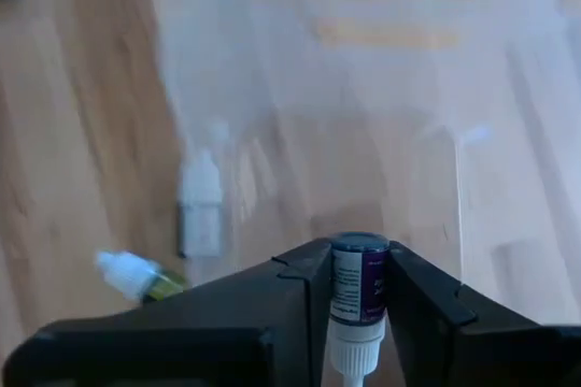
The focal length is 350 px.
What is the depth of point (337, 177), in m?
0.172
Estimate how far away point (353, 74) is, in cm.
17.6
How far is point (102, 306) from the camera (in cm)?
15.1
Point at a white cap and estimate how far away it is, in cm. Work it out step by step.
Position in the image: (130, 272)
Edges: (117, 290), (131, 254)
Size in pixels = sqrt((131 - 117)**2 + (290 - 254)**2) = 39 px
Actual size ~ 1.5 cm
Distance from the camera = focal length * actual size / size in pixels = 350 * 1.5 / 39 = 13.5 cm
